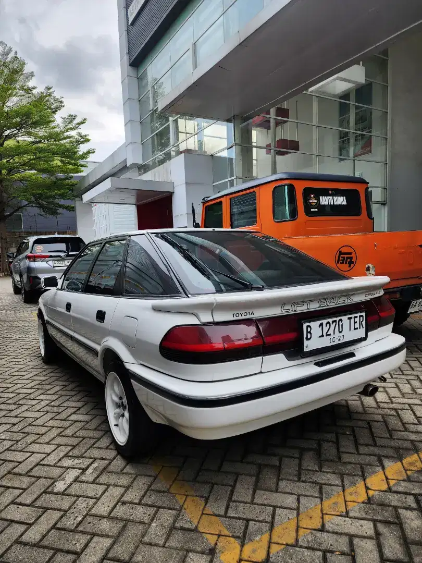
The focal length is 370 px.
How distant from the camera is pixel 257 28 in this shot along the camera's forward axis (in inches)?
293

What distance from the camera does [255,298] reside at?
1876 mm

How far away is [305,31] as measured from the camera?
7.56 m

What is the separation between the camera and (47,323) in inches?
168

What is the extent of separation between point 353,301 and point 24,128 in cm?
2328

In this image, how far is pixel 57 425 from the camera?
2.96 m

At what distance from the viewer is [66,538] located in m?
1.81

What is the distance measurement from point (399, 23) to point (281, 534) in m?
9.07

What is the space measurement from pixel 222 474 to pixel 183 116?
1490 centimetres

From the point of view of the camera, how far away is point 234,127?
12.2 meters

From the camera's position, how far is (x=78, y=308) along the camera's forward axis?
10.4 feet

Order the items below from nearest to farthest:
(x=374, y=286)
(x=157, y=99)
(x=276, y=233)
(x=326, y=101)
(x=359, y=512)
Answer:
(x=359, y=512) → (x=374, y=286) → (x=276, y=233) → (x=326, y=101) → (x=157, y=99)

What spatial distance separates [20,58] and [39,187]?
6.97 metres

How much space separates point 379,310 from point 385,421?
89 centimetres

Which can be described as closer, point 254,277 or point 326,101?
point 254,277

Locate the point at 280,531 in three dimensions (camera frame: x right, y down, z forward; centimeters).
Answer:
(33, 120, 179)

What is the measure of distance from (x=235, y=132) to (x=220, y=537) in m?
12.1

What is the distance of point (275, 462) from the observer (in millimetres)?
2334

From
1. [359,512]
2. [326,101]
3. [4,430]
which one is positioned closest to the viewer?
[359,512]

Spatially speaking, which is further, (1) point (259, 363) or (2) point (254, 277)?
(2) point (254, 277)

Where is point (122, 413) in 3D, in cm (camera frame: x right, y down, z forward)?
(-60, 89, 252)

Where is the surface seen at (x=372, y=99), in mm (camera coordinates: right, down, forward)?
(6252, -7017, 14438)

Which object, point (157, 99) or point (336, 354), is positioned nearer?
point (336, 354)
